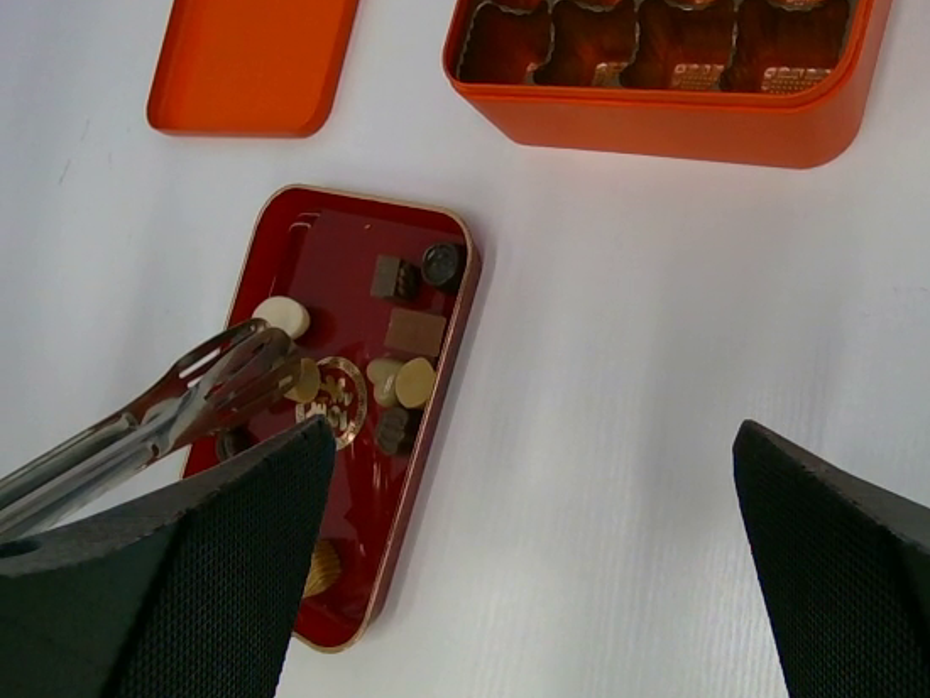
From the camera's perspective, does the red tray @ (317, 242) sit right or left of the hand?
Left.
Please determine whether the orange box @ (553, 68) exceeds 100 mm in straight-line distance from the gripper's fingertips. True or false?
True.
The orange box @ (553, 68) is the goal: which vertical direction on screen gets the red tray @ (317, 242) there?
Up.
